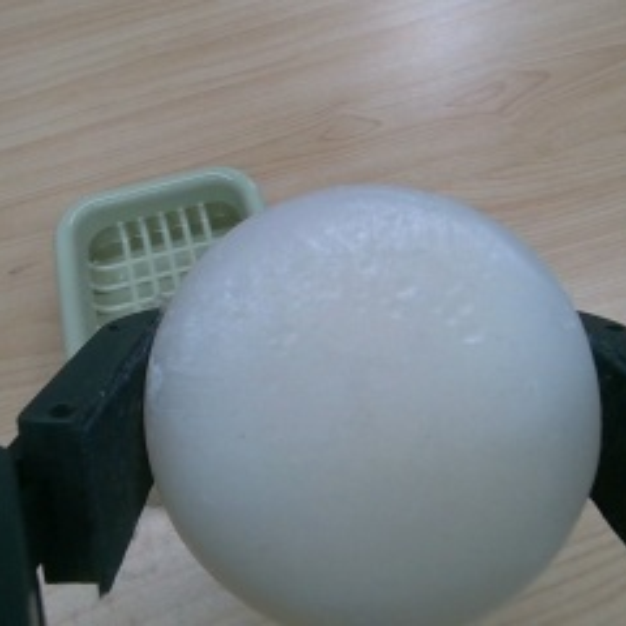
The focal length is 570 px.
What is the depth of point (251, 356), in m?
0.072
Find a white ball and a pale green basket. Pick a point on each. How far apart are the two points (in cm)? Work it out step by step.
White ball: pixel (371, 402), depth ~ 7.0 cm
Pale green basket: pixel (142, 246), depth ~ 23.6 cm
Offset in the image plane ~ 8.3 cm
Depth offset = 23.6 - 7.0 = 16.6 cm
Straight-line distance = sqrt(offset in the image plane**2 + depth offset**2) = sqrt(8.3**2 + 16.6**2) = 18.6 cm
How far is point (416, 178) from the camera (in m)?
0.272
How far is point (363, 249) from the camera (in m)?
0.075
